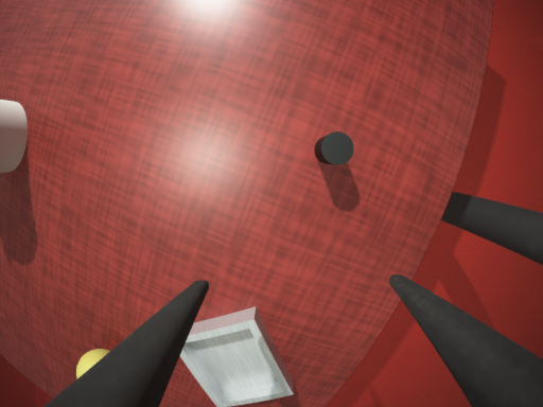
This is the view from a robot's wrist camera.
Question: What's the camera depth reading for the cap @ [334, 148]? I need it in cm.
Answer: 15.0

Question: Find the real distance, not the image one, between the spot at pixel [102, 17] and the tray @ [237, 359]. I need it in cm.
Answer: 32.5

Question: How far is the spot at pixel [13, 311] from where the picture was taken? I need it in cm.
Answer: 21.7

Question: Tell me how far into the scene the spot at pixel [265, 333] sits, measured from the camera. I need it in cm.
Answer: 19.6

